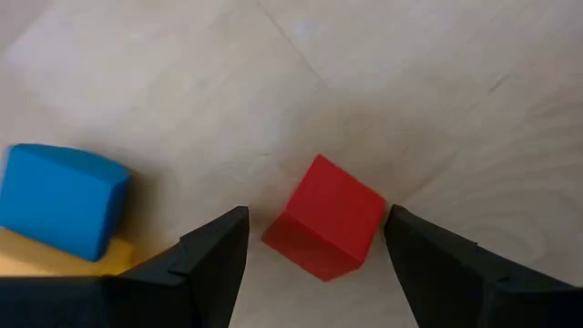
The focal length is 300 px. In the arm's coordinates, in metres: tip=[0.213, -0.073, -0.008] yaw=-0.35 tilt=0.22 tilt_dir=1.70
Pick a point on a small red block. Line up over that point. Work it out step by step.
Small red block: pixel (325, 219)
Spot straight below the gripper: (320, 215)
Offset right in the picture ≈ 0.002 m
Offset up in the picture ≈ 0.004 m
Picture right, in the arm's axes = (cos(yaw), sin(yaw)) = (cos(-0.35), sin(-0.35)) = (0.939, -0.343)
Picture up, in the arm's axes = (-sin(yaw), cos(yaw)) = (0.343, 0.939)
Move = offset right × picture right + offset up × picture up = 0.002 × (0.939, -0.343) + 0.004 × (0.343, 0.939) = (0.003, 0.003) m
Target = tip + move = (0.213, -0.073) + (0.003, 0.003) = (0.216, -0.070) m
Length of the move = √(0.003² + 0.003²) = 0.004 m
Already lined up (within 0.02 m)? 0.004 < 0.02, so yes
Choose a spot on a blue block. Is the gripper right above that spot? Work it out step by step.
Blue block: pixel (59, 198)
Spot straight below the gripper: (320, 215)
Offset right in the picture ≈ -0.086 m
Offset up in the picture ≈ 0.010 m
Picture right, in the arm's axes = (cos(yaw), sin(yaw)) = (cos(-0.35), sin(-0.35)) = (0.939, -0.343)
Picture up, in the arm's axes = (-sin(yaw), cos(yaw)) = (0.343, 0.939)
Move = offset right × picture right + offset up × picture up = -0.086 × (0.939, -0.343) + 0.010 × (0.343, 0.939) = (-0.077, 0.039) m
Target = tip + move = (0.213, -0.073) + (-0.077, 0.039) = (0.136, -0.034) m
Length of the move = √((-0.077)² + 0.039²) = 0.086 m
Lined up (within 0.02 m)? 0.086 ≥ 0.02, so no
